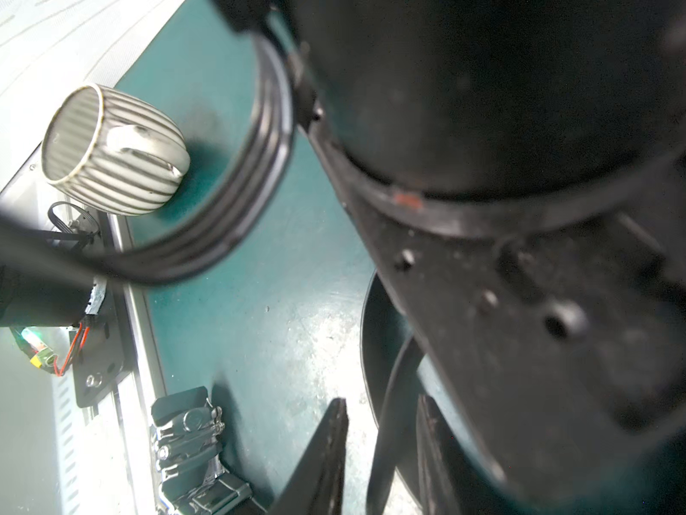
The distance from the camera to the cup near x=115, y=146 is twenty-five centimetres.
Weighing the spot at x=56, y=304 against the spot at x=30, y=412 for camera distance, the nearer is the spot at x=56, y=304.
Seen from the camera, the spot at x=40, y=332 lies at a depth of thirty-five centimetres.
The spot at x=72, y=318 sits thirty centimetres from the camera.
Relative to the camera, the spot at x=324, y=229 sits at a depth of twenty-two centimetres.
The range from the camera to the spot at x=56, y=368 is thirty-two centimetres.
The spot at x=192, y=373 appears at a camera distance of twenty-five centimetres.
